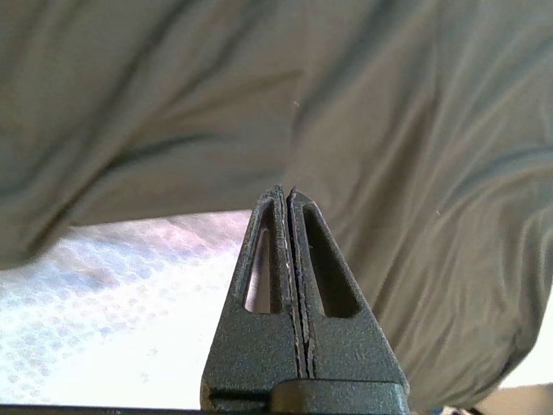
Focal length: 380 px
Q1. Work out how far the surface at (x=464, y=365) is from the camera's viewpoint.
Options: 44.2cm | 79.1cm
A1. 44.2cm

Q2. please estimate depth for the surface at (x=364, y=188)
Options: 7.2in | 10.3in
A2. 10.3in

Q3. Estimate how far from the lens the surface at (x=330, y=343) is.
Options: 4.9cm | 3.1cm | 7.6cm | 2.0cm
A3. 7.6cm

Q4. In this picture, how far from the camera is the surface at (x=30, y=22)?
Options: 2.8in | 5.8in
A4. 5.8in

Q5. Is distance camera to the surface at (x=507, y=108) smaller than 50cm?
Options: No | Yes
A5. Yes

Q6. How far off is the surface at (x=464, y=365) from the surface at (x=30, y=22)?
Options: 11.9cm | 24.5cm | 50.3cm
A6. 50.3cm

